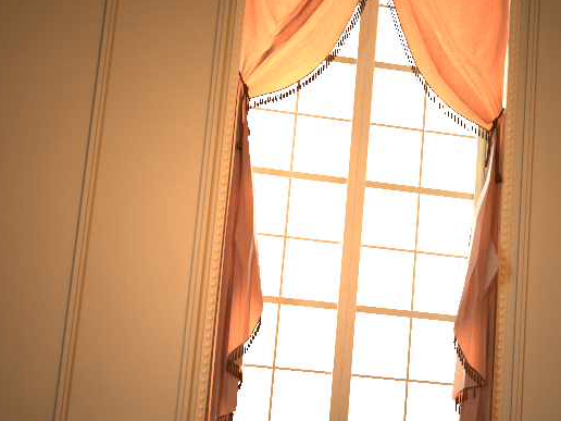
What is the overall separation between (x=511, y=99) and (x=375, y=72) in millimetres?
695

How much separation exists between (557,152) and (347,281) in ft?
3.85

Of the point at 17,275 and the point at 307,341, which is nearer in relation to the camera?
the point at 17,275

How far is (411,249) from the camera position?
15.6 ft

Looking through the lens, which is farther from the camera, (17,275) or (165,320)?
(165,320)

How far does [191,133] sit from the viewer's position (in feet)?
14.4

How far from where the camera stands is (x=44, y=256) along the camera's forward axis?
3.99 metres

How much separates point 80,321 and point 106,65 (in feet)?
3.66

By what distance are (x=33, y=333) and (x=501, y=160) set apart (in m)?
2.32

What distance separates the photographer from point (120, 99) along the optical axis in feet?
14.0

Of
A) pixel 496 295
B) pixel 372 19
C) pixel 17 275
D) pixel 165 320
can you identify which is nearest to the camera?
pixel 17 275

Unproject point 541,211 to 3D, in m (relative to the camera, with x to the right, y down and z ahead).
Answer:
(1.24, 0.01, 4.55)

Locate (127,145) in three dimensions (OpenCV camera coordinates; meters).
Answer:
(-0.67, -0.28, 4.25)

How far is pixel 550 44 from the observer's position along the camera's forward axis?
472cm

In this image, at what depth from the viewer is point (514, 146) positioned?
463 centimetres

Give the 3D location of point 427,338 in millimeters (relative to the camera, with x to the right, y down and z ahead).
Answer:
(717, 625, 4666)

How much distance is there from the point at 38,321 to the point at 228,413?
2.96 ft

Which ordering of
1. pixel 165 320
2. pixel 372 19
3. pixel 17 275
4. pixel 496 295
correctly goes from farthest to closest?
pixel 372 19, pixel 496 295, pixel 165 320, pixel 17 275

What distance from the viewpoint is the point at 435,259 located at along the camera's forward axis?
4753 mm

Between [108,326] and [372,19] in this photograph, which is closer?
[108,326]

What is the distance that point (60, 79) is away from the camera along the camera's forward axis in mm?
4136

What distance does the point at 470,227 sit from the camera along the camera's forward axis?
4.81 metres

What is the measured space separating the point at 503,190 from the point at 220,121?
1.38m
